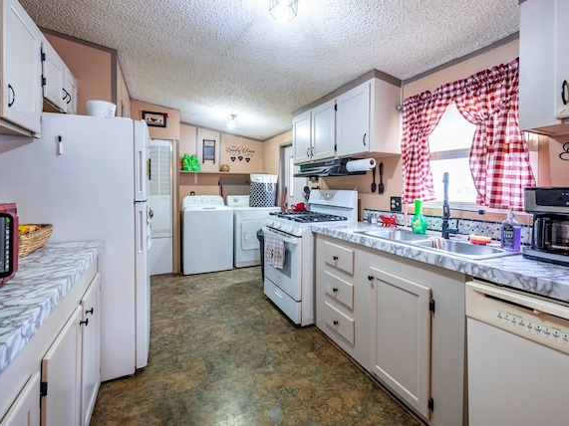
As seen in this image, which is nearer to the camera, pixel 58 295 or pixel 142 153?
pixel 58 295

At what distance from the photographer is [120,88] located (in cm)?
267

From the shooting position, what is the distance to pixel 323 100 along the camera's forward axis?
2.97 m

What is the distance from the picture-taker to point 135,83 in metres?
3.10

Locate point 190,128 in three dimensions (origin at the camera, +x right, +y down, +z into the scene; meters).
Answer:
(-1.54, -1.39, 4.61)

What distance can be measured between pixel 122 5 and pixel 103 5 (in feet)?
0.41

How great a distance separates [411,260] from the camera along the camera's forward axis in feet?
4.92

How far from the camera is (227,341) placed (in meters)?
2.25

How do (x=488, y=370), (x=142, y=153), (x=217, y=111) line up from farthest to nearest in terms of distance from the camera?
(x=217, y=111) → (x=142, y=153) → (x=488, y=370)

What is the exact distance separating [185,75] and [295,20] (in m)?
1.46

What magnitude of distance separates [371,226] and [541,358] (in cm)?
152

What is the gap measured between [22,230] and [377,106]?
7.99 ft

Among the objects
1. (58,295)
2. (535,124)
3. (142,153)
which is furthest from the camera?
(142,153)

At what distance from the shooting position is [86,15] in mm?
1900

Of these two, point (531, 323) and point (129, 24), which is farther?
point (129, 24)

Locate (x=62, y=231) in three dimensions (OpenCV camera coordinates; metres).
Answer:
(-1.30, 0.11, 1.63)

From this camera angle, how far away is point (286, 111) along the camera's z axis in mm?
3576

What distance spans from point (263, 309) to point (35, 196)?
2062 mm

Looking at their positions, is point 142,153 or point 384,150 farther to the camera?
point 384,150

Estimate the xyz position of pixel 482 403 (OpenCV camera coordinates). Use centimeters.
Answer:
(79, 76, 113)

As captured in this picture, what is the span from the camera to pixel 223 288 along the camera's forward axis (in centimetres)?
346

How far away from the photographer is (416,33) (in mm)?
1798

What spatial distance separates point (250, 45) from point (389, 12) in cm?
100
